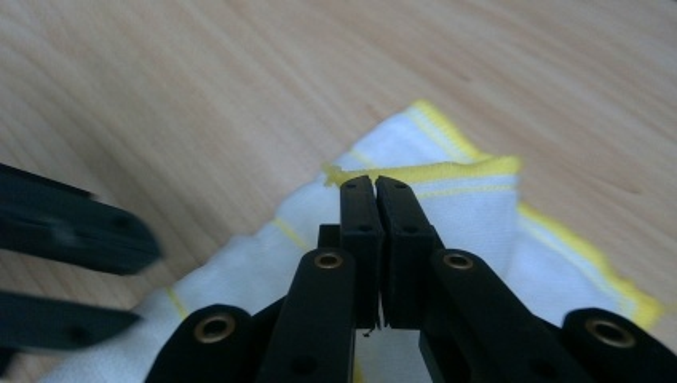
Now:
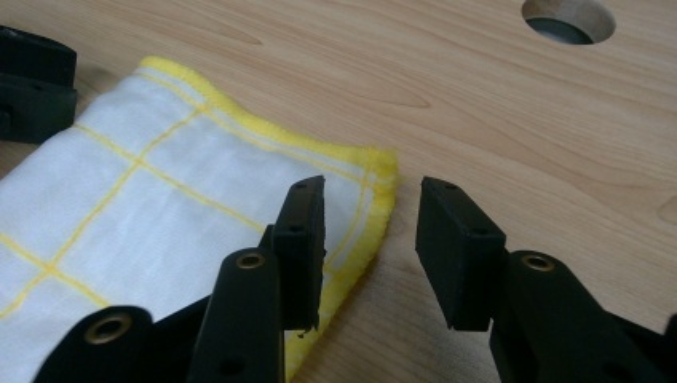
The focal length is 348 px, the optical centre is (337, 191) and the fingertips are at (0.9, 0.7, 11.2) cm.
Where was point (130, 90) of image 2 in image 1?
[390, 128]
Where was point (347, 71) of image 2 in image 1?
[556, 133]
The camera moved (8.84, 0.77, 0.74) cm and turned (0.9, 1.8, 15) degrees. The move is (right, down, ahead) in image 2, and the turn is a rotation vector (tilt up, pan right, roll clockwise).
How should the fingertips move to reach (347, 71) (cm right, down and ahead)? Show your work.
Match in image 1: (556, 133)
Lens distortion: small
With the camera's turn undone = (556, 133) rotated by (-0.9, -1.8, -15) degrees = (519, 87)
Shift in x = 519 - 347 = 172 px
Pixels from centre = 519 - 337 = 182 px
Depth = (focal length * move right - pixels from centre * move ahead) / shift = (348 * 8.84 - 182 * 0.74) / 172 = (3076.32 - 134.68) / 172 = 2941.64 / 172 = 17.1 cm
Right of the camera = (x - centre x) * depth / focal length = (347 - 337) * 17.1 / 348 = 0.5 cm
Down from the camera = (y - centre y) * depth / focal length = (71 - 191) * 17.1 / 348 = -5.9 cm
Offset = (right, down, depth) - fingertips = (0.5, -5.9, 17.1) - (0.9, 0.7, 11.2) = (-0.4, -6.6, 5.9) cm
Between the fingers? no
